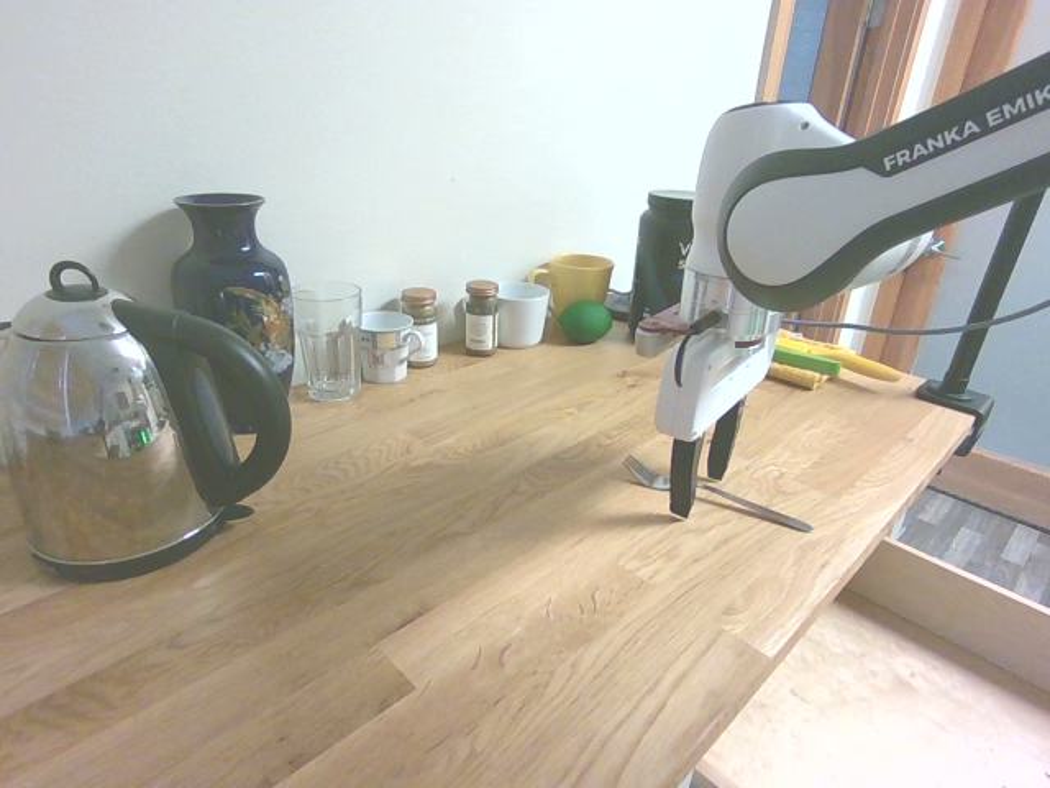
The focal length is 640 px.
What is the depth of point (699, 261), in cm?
53.1
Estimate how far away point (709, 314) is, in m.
0.522
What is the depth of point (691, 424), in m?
0.511
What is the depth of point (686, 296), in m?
0.552
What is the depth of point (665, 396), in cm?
51.8
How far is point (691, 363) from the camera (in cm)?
50.1
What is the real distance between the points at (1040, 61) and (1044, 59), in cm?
0.1
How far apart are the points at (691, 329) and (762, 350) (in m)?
0.158
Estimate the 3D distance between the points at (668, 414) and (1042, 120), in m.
0.290
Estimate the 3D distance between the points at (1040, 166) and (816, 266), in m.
0.110
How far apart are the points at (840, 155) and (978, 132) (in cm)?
6.5
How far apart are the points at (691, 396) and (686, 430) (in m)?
0.031
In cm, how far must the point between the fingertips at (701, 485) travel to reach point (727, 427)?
6.4
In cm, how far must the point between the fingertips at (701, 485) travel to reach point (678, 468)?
6.8
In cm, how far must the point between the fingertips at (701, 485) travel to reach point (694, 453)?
8.6
